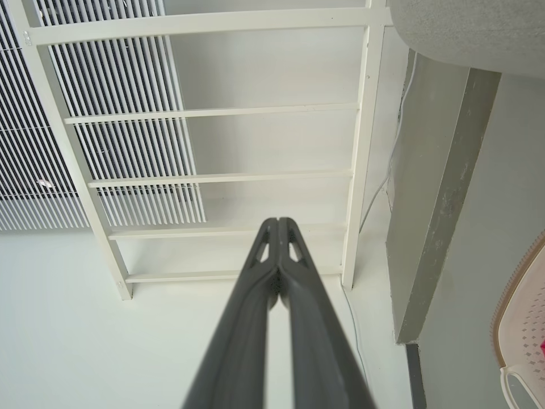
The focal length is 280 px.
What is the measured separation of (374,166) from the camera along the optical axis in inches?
41.04

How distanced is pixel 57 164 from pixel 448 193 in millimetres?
1298

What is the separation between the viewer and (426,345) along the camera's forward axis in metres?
0.940

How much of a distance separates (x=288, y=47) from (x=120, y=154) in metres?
0.617

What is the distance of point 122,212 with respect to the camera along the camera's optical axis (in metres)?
0.970

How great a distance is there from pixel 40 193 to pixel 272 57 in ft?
3.425

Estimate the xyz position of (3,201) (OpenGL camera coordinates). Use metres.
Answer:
(-1.109, 0.013, -1.091)

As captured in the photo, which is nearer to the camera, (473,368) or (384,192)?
(473,368)

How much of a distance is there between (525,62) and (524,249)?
0.506 meters

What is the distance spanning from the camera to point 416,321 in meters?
0.944

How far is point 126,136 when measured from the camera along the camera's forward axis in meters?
0.810

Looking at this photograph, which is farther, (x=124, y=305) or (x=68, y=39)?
(x=124, y=305)

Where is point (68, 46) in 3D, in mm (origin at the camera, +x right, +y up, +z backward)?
(-537, 417, -700)

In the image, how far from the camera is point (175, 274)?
3.457ft

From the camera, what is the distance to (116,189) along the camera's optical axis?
0.914 m

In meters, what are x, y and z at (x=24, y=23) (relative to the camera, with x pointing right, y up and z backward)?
(-0.604, 0.441, -0.630)

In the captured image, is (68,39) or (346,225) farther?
(346,225)

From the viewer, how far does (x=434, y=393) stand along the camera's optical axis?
89.8 cm

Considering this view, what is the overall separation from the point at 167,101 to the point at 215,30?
0.760 ft

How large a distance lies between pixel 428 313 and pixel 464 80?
719 millimetres

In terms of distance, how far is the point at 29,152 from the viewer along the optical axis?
3.206 feet
